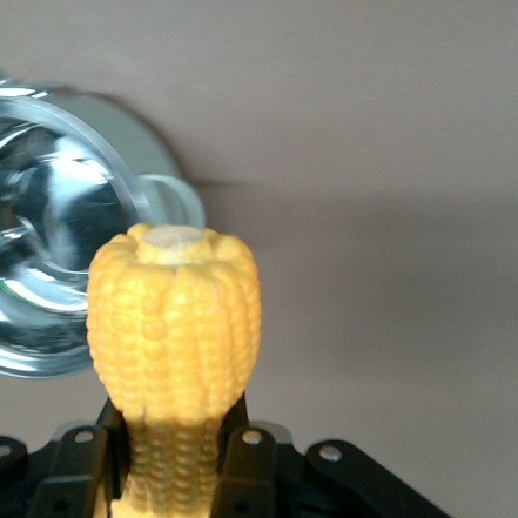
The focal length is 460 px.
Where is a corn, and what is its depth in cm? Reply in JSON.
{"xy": [174, 323], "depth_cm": 10.8}
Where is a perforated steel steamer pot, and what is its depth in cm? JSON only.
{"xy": [6, 186], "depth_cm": 45.9}
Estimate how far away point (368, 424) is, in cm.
50.9
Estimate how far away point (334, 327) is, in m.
0.48
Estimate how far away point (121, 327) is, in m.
0.11
